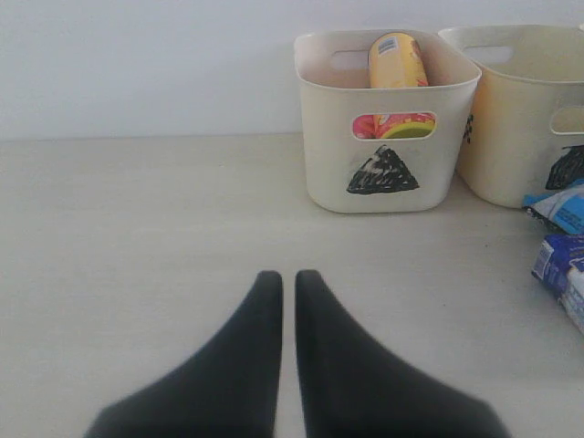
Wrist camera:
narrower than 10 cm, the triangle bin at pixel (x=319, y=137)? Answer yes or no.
no
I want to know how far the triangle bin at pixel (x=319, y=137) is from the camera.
446 mm.
